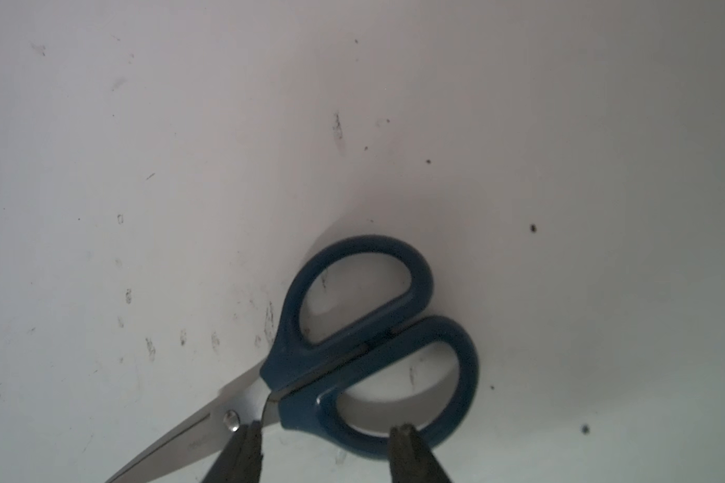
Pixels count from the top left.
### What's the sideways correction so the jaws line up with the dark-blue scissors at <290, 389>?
About 1.1cm left, I think.

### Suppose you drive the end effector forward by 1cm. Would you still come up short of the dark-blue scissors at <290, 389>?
Yep

